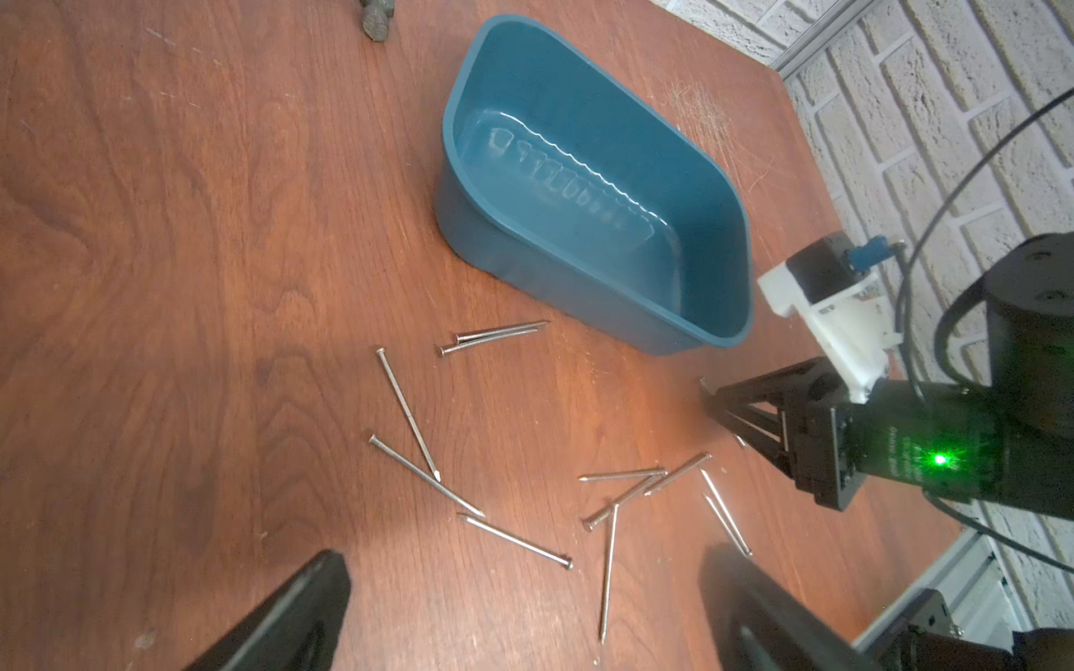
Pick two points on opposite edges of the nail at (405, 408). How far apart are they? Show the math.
True size ≈ 7.6 cm
Edge pixels: (379, 348), (438, 481)
Size in the image = √((438 - 379)² + (481 - 348)²) = 145 px
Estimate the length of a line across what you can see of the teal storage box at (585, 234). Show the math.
True size ≈ 17.0 cm
Edge pixels: (550, 304), (650, 108)
Size in the image = √((650 - 550)² + (304 - 108)²) = 220 px
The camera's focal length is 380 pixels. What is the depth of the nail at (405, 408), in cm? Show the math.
Depth = focal length × true size / size in the image = 380 × 7.6 / 145 = 19.9 cm
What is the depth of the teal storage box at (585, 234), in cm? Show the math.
Depth = focal length × true size / size in the image = 380 × 17.0 / 220 = 29.4 cm
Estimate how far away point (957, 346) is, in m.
0.536
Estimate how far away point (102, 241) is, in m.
0.168
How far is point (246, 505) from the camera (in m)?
0.166
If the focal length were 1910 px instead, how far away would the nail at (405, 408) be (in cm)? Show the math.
Depth = focal length × true size / size in the image = 1910 × 7.6 / 145 = 100.1 cm
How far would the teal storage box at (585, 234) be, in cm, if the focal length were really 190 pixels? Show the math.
Depth = focal length × true size / size in the image = 190 × 17.0 / 220 = 14.7 cm
